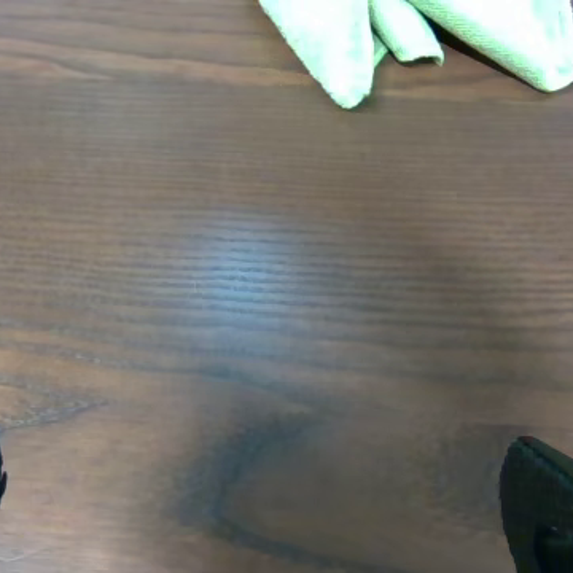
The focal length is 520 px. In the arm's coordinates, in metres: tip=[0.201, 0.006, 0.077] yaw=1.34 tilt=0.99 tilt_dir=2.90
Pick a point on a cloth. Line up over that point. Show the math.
Cloth: at (339, 32)
Where the gripper would land: (246, 535)
Offset right in the picture ≈ 0.049 m
Offset up in the picture ≈ 0.247 m
Picture right, in the arm's axes = (cos(yaw), sin(yaw)) = (cos(1.34), sin(1.34)) = (0.229, 0.973)
Picture up, in the arm's axes = (-sin(yaw), cos(yaw)) = (-0.973, 0.229)
Move = offset right · picture right + offset up · picture up = 0.049 · (0.229, 0.973) + 0.247 · (-0.973, 0.229) = (-0.229, 0.104) m
New position = tip + move = (0.201, 0.006) + (-0.229, 0.104) = (-0.028, 0.110) m
Length of the move = √((-0.229)² + 0.104²) = 0.252 m
Lined up to begin with (within 0.02 m)? 0.252 ≥ 0.02, so no
